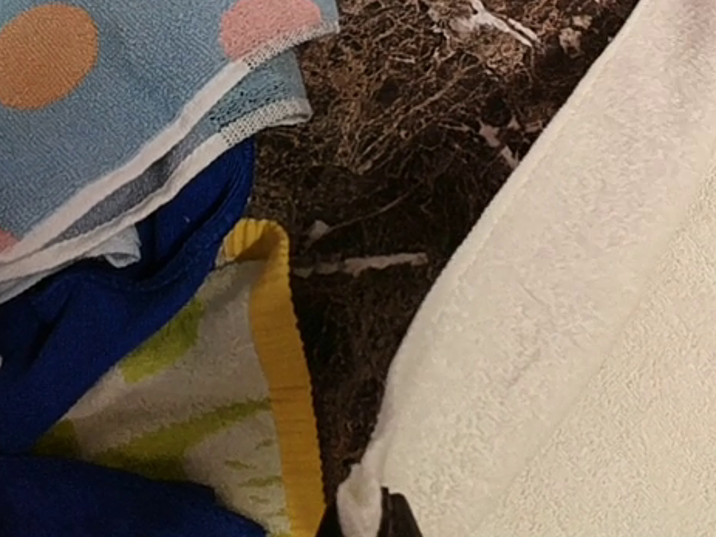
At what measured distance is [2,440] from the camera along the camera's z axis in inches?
5.92

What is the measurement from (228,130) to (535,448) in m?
0.154

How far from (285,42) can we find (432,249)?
9.1cm

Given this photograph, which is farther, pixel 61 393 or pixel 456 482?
pixel 456 482

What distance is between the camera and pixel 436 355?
0.185 m

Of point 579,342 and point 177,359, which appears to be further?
point 579,342

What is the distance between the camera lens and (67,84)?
0.151m

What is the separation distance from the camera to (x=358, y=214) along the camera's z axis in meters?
0.198

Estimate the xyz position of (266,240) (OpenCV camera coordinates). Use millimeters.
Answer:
(-31, -9, 181)

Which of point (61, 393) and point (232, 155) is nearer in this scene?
point (61, 393)

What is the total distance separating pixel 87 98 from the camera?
15.1cm

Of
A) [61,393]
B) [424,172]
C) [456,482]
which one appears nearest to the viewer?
[61,393]

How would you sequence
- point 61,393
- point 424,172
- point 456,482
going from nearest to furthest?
point 61,393
point 456,482
point 424,172

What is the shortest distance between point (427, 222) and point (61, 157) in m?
0.130

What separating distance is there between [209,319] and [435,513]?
10.3 centimetres

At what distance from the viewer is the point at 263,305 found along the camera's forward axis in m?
0.160

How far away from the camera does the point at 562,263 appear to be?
0.192 meters

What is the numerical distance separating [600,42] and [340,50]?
0.398ft

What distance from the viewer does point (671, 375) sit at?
0.611ft

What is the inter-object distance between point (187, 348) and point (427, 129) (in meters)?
0.123

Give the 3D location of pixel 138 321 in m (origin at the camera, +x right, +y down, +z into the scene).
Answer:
(-0.071, 0.018, 0.162)

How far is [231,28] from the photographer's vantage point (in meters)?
0.157

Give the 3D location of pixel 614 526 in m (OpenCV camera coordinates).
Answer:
(0.100, 0.103, 0.176)
